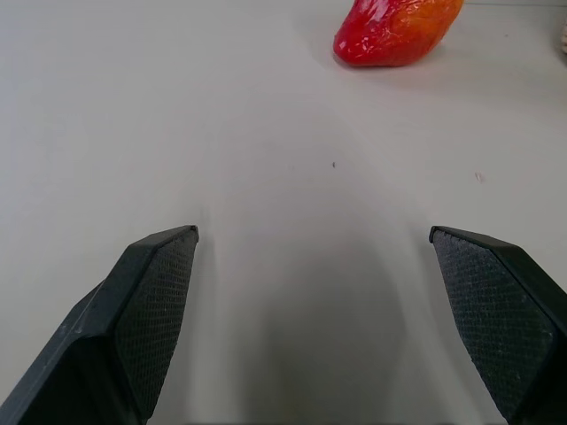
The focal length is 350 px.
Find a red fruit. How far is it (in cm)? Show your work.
Location: (397, 30)
Endpoints: (336, 33), (446, 33)
Apparent size = 446 - 336 = 110 px
Actual size ~ 5.9 cm
Distance = focal length * actual size / apparent size = 350 * 5.9 / 110 = 18.8 cm
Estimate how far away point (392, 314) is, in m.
0.102
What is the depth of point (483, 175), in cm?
13.6
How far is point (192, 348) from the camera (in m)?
0.095
